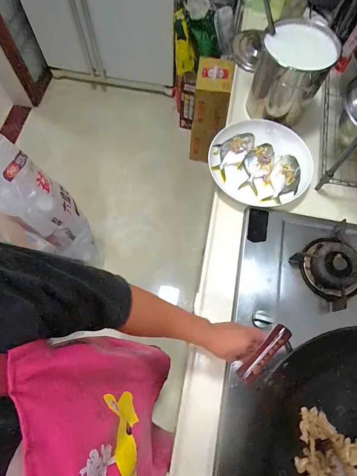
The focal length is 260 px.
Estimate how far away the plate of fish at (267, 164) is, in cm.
75.3
